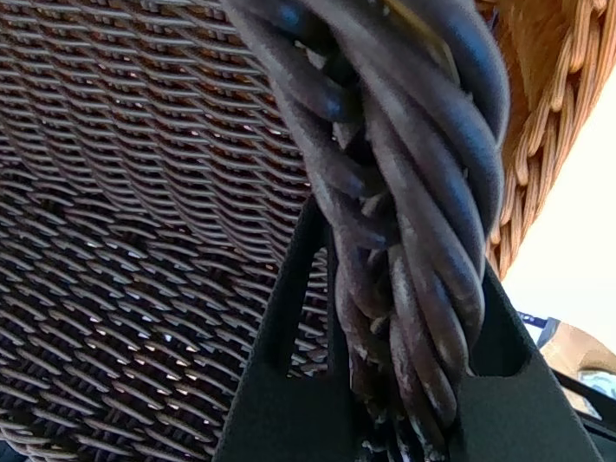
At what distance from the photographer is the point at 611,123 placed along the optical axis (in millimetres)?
279

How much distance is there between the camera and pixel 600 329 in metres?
0.359

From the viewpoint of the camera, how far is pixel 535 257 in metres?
0.347

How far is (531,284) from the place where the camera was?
1.184 ft

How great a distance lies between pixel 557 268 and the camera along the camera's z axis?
1.136 feet

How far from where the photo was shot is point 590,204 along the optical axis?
311 millimetres

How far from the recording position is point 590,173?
300 mm

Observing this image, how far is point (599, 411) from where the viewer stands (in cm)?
37.6

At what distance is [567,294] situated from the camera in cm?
35.5
